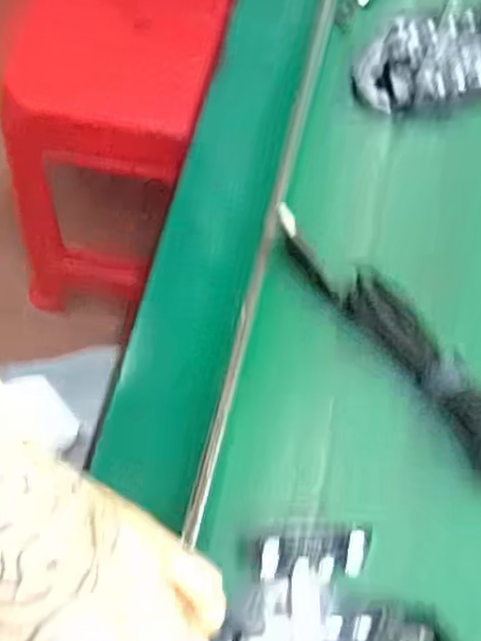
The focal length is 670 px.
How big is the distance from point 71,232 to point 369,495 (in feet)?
2.38

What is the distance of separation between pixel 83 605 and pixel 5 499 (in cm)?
4.3

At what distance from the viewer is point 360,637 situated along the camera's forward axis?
11.45 inches

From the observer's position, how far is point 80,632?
0.20 meters

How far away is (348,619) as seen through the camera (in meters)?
0.29

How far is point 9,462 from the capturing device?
221mm

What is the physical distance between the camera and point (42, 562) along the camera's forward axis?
203 millimetres

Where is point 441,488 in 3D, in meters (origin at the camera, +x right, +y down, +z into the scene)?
(0.096, 0.083, 0.345)

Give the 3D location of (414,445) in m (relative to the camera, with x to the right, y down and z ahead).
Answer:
(0.085, 0.064, 0.354)

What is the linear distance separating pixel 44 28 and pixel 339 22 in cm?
167.9

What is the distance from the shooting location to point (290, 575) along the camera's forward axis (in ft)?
0.97

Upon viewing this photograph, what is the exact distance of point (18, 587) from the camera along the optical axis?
0.20 meters

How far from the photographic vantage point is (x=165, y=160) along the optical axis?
774mm

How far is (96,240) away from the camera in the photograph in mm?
980

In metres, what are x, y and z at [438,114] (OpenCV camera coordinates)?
(0.112, -0.121, 0.420)

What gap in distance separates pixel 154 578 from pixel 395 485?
166mm
